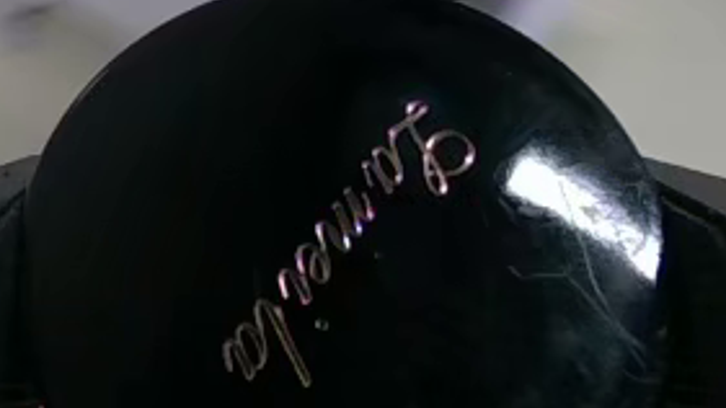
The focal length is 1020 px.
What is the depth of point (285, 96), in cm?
8.1
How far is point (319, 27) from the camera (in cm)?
8.4
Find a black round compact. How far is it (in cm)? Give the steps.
Pixel: (344, 238)
Endpoints: (27, 290), (660, 290)
Size in the image = 660 - 27 = 633 px
True size ≈ 4.6 cm
Depth = focal length * true size / size in the image = 1020 * 4.6 / 633 = 7.4 cm
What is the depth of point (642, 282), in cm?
7.4
